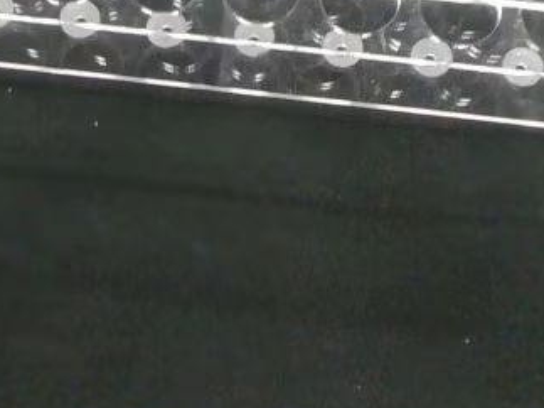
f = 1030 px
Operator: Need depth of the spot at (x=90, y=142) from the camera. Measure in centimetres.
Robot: approximately 27.3 centimetres
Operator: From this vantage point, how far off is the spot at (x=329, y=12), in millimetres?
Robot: approximately 277 millimetres
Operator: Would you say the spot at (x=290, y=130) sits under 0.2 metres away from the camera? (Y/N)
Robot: N
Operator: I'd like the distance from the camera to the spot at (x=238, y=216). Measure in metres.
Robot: approximately 0.271 metres
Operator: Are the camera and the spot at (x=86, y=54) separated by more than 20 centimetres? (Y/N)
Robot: Y
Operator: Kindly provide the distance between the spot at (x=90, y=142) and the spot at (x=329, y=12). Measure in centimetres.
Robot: approximately 7.3 centimetres
